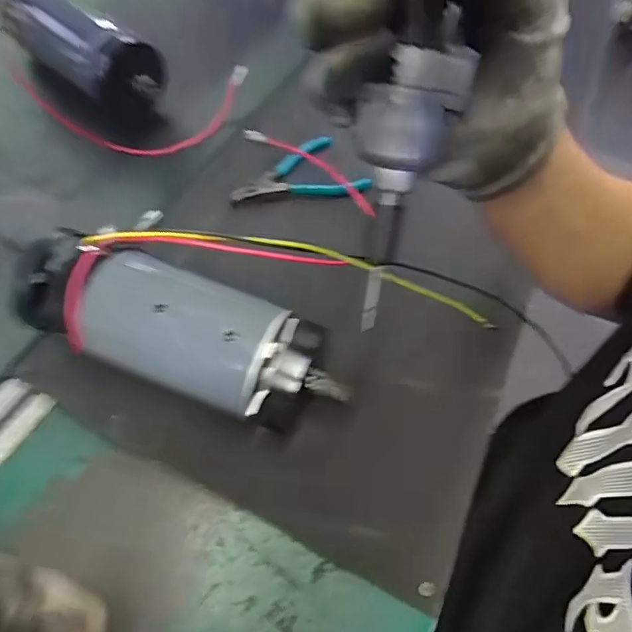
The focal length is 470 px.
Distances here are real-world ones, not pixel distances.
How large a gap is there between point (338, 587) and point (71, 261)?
0.278 metres

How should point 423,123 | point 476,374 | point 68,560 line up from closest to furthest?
point 423,123, point 68,560, point 476,374

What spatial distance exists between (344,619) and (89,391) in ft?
0.772

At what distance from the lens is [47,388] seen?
347 millimetres

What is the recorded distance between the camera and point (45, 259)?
319mm

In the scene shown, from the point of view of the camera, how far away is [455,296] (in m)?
0.386

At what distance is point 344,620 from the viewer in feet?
0.949

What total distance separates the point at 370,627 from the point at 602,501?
15.6 centimetres

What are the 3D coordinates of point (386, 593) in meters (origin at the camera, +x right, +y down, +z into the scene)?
(0.045, 0.177, 0.298)

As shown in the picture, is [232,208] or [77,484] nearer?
[77,484]

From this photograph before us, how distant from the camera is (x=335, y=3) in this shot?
0.160 metres

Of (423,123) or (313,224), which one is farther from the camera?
(313,224)

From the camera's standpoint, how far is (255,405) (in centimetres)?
31.2

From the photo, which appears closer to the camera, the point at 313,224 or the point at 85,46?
the point at 313,224

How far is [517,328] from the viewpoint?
1.308 ft

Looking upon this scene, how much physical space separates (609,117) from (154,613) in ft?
6.118

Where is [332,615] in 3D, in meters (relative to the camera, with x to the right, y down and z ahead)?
(0.010, 0.185, 0.290)

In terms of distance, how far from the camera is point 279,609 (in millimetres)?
289

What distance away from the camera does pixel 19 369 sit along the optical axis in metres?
0.350

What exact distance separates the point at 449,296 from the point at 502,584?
0.206 m

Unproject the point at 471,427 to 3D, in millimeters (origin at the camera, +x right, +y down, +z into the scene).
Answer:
(121, 87, 367)

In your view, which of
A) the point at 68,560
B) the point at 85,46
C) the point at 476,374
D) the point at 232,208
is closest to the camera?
the point at 68,560

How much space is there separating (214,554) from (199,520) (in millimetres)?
24
